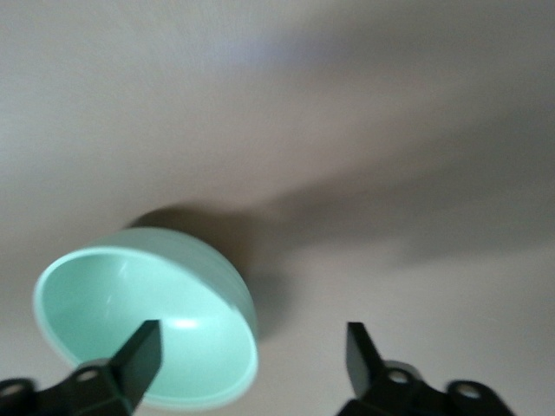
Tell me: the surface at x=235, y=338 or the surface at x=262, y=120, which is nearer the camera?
surface at x=262, y=120
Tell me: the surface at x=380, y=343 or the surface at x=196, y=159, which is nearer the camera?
surface at x=196, y=159
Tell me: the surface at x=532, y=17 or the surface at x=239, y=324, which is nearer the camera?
surface at x=532, y=17
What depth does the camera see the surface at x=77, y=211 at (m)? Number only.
0.231
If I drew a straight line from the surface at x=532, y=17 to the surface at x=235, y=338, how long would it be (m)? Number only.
0.236
